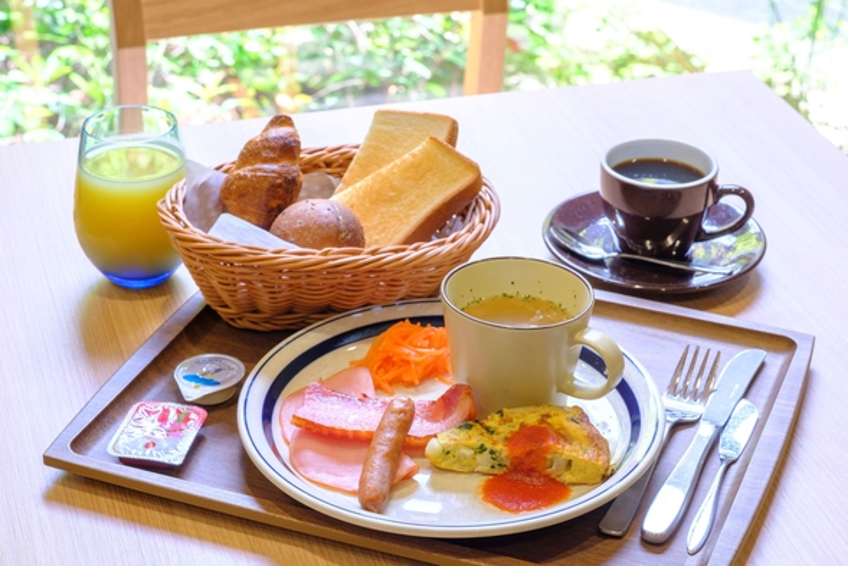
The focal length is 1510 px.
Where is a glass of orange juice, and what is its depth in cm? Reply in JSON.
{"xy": [127, 192], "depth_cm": 102.2}
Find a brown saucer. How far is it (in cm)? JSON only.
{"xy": [642, 272], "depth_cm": 107.9}
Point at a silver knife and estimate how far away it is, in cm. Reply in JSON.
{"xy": [700, 447], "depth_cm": 87.9}
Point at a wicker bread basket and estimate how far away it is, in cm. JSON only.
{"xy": [323, 270], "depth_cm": 93.7}
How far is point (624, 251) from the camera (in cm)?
110.3
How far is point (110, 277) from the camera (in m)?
1.053
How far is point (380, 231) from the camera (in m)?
1.047
